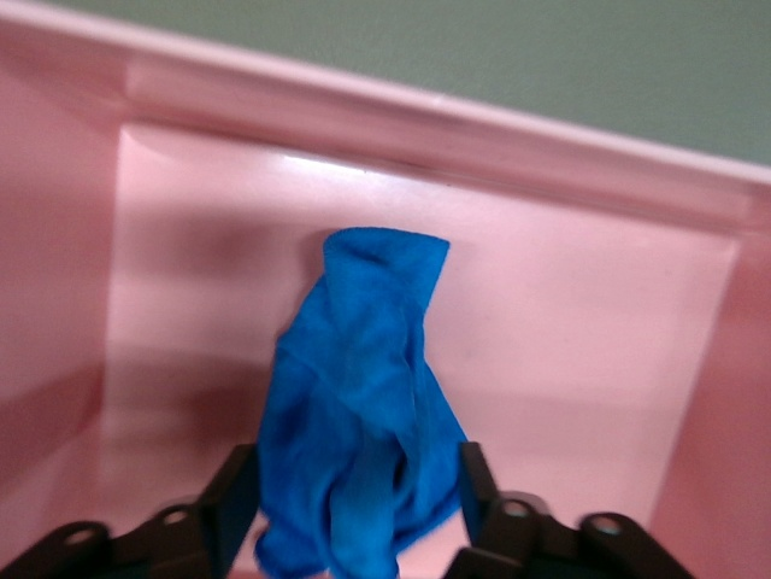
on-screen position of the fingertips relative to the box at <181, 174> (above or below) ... below
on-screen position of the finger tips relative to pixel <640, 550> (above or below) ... above
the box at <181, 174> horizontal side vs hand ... left
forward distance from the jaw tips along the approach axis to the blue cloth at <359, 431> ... 23 mm
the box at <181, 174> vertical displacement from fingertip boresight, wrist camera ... up by 105 mm
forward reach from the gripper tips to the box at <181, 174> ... 47 mm
